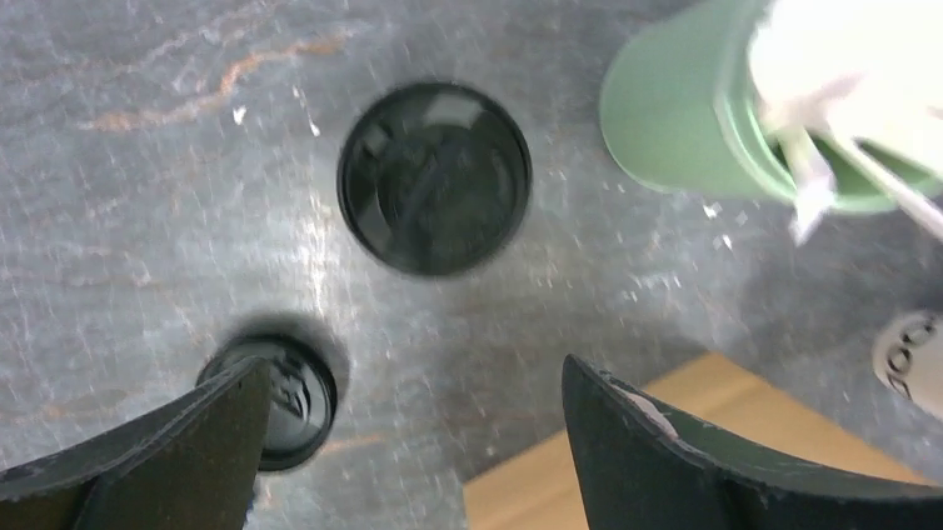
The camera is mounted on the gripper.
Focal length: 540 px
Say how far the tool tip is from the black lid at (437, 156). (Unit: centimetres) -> Looks like 11.9 cm.
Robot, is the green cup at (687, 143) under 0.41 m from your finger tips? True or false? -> true
